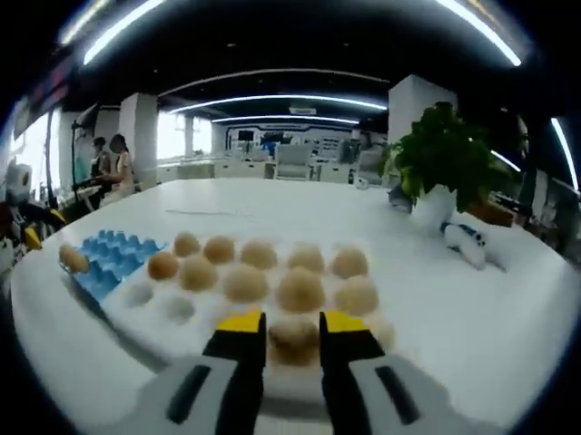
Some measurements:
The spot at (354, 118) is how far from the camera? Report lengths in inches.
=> Approximately 214.8in.
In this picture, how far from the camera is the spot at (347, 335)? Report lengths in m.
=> Looks like 0.075m.
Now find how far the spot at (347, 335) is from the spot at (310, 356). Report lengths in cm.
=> Roughly 5.1cm in a straight line.
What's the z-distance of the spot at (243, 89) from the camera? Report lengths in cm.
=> The camera is 376.6cm from the spot at (243, 89).
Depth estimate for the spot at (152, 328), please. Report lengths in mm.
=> Its depth is about 109mm.
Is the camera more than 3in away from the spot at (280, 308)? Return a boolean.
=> true
